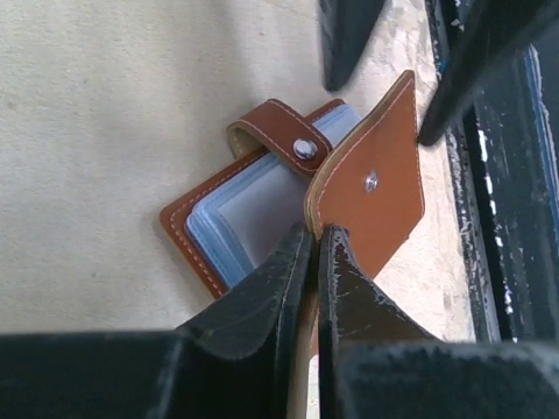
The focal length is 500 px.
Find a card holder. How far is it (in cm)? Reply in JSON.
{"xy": [324, 168], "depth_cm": 14.6}
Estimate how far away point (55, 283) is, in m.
0.160
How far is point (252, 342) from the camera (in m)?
0.068
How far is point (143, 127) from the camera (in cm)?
18.3
